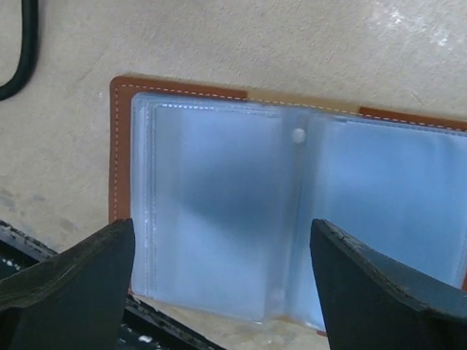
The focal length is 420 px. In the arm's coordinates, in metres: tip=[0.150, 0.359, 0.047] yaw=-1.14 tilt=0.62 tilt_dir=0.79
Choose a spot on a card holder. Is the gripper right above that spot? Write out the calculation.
Card holder: at (240, 163)
Where the gripper would land: (237, 208)
Offset right in the image ≈ 0.000 m
Offset up in the image ≈ 0.020 m
Image right, in the arm's axes = (cos(yaw), sin(yaw)) = (cos(-1.14), sin(-1.14)) = (0.418, -0.909)
Image up, in the arm's axes = (-sin(yaw), cos(yaw)) = (0.909, 0.418)
Move = offset right · image right + offset up · image up = 0.000 · (0.418, -0.909) + 0.020 · (0.909, 0.418) = (0.018, 0.008) m
New position = tip + move = (0.150, 0.359) + (0.018, 0.008) = (0.168, 0.367) m
Distance to move = √(0.018² + 0.008²) = 0.01970 m
Lined up (within 0.02 m)? 0.01970 < 0.02, so yes
